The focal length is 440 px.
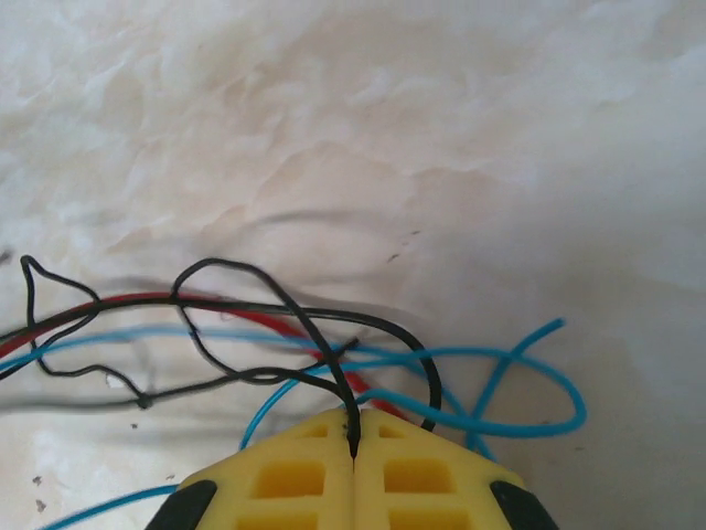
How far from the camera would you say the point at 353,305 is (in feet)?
0.374

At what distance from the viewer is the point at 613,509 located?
8.8cm

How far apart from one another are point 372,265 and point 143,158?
9.2 cm

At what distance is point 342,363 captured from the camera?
0.371 ft

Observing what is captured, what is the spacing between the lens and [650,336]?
0.292ft

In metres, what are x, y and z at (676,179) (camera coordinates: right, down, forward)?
(0.068, -0.019, 0.090)

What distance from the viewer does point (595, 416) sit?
91 mm

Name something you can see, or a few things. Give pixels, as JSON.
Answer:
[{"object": "black strand", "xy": [276, 305]}]

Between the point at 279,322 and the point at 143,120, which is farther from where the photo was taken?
the point at 143,120

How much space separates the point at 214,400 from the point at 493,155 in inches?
4.03

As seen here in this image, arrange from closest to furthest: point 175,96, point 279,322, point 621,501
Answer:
point 621,501, point 279,322, point 175,96

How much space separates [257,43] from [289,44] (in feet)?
0.039

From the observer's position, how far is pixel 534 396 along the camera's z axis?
0.096 m

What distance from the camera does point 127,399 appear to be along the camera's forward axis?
0.140 metres

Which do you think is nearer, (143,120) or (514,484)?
(514,484)

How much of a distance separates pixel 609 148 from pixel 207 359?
0.390 ft

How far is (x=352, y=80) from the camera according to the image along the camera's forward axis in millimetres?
120

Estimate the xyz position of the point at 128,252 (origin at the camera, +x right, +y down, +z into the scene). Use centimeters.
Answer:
(-7.6, -0.6, 14.6)
